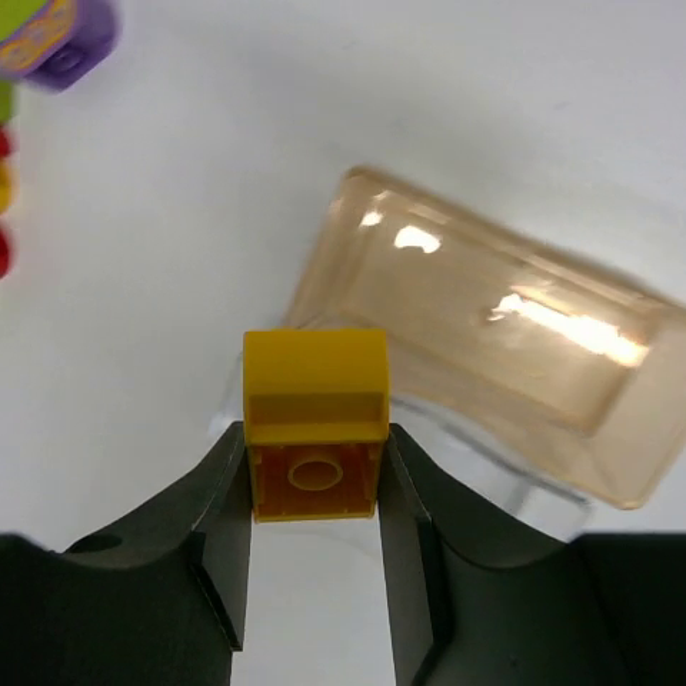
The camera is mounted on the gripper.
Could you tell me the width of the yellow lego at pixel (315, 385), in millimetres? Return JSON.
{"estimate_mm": 31}
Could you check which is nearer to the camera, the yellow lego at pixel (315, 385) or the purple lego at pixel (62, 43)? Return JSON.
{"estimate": "yellow lego"}
